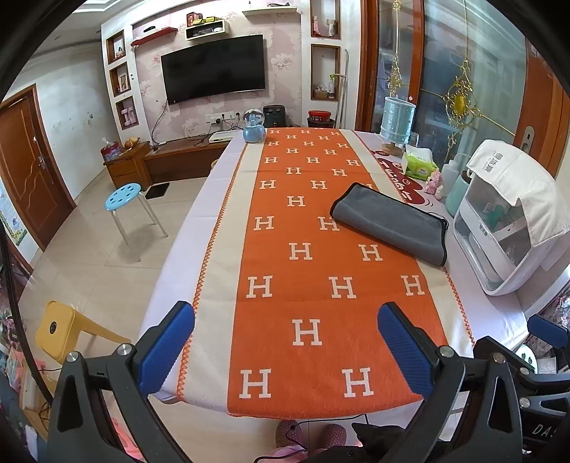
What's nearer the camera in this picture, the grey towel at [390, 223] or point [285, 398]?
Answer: point [285, 398]
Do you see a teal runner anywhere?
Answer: No
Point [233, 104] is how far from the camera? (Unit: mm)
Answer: 1984
